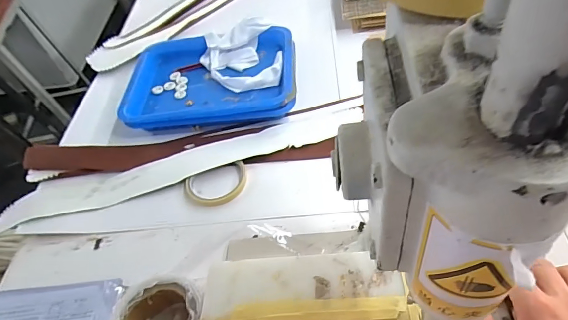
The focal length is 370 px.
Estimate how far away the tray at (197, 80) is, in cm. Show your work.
Opposite edges: (117, 109), (296, 91)
Physical size ≈ 32.3 cm
Size in pixels = sqrt((296 - 117)^2 + (109 - 91)^2) = 180 px
Distance from the camera = focal length * physical size / size in pixels = 370 * 32.3 / 180 = 66.4 cm
